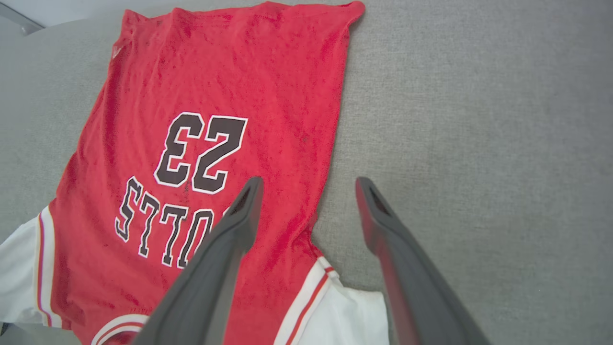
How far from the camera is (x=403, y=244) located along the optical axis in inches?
2.82

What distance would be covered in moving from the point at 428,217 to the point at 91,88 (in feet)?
1.465

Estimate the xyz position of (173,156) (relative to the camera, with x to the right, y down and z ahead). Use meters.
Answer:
(-0.143, -0.014, 0.251)

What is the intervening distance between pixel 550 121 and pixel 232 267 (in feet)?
0.876

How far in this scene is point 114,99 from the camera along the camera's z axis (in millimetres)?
294

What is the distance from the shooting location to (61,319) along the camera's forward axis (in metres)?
0.242

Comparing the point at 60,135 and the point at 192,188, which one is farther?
the point at 60,135

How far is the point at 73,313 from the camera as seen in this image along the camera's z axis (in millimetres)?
247

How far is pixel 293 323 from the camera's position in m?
0.188

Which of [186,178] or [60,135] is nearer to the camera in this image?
[186,178]

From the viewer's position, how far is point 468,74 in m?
0.209

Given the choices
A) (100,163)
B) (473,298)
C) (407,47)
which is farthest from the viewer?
(100,163)

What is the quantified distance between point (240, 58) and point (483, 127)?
25.6 centimetres

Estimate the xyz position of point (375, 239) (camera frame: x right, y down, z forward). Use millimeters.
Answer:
(25, 25, 82)

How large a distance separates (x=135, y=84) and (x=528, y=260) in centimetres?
44.7

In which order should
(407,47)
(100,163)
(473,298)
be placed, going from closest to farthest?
(473,298), (407,47), (100,163)

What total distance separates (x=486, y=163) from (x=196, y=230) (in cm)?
26.7

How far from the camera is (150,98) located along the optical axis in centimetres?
28.1

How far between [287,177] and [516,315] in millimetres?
210

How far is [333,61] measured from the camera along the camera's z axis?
23.7cm

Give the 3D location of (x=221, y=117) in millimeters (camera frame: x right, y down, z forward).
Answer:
(-89, -56, 249)

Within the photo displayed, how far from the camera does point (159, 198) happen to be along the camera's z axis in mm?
244

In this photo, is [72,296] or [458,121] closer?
[458,121]
